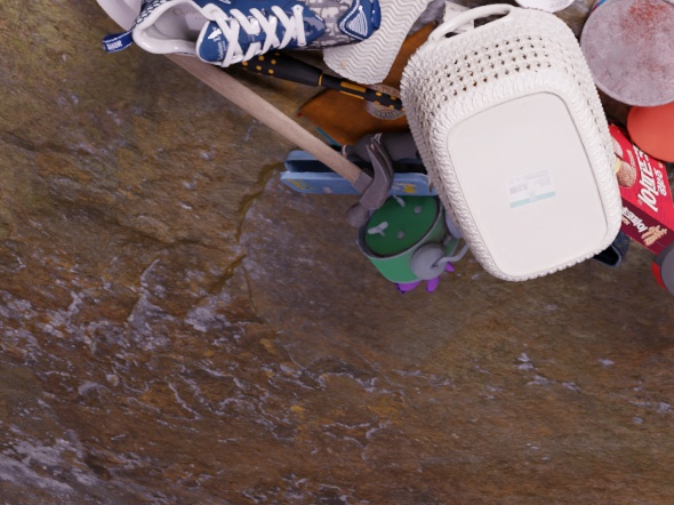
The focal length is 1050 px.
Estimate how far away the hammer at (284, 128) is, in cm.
126.0
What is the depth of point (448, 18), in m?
1.050
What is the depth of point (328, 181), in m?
1.294
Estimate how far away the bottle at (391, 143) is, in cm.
127.2
